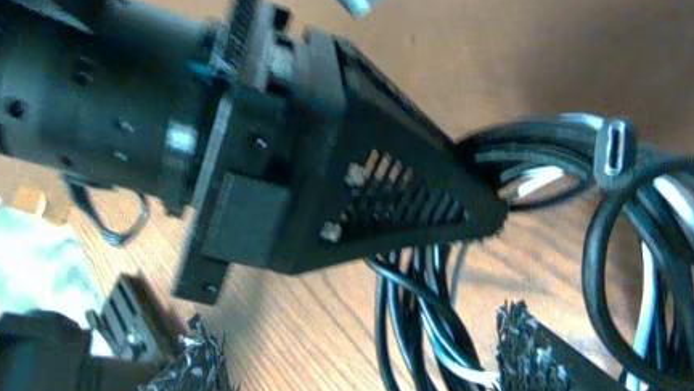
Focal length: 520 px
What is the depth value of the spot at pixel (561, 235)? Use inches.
10.8

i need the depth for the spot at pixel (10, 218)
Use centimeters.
84.3

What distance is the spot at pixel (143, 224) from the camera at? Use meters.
0.639

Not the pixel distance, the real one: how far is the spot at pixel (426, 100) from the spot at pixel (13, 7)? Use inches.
11.3

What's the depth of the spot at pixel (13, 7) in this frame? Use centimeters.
13.1

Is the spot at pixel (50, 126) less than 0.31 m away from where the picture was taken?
yes

